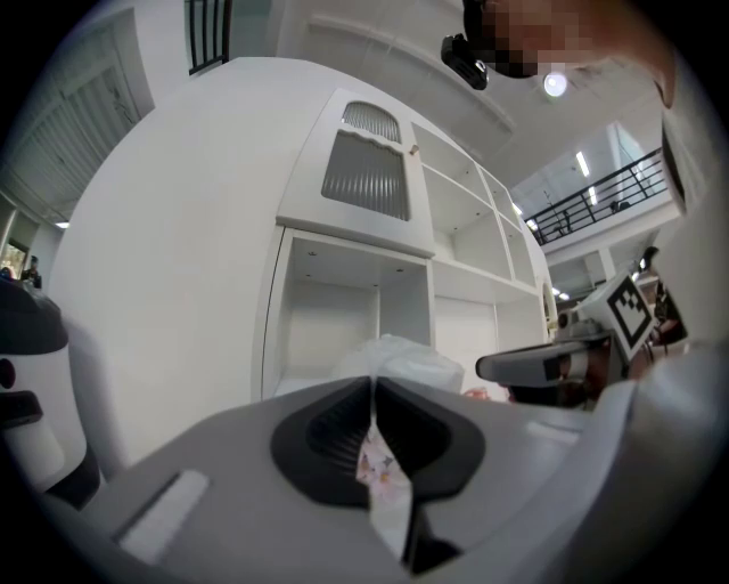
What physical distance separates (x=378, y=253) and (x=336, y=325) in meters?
0.270

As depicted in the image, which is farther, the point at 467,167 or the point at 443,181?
the point at 467,167

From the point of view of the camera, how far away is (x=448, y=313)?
661 millimetres

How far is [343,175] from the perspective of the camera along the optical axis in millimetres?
300

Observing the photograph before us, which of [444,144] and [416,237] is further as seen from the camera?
[444,144]

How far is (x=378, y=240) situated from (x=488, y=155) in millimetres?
6160

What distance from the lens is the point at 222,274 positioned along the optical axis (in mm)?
378

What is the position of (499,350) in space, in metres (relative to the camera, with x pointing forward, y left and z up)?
(0.738, -0.691, -0.309)

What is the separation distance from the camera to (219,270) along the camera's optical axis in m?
0.377

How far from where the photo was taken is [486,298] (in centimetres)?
66.1

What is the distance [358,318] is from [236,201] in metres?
0.538

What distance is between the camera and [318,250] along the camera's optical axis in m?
0.292

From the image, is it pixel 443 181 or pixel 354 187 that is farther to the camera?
pixel 443 181

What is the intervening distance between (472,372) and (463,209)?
0.694m

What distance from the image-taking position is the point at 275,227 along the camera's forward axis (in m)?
0.242

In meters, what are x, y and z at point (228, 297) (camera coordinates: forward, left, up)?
(0.376, 0.360, -0.014)

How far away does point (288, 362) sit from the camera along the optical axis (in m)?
0.414
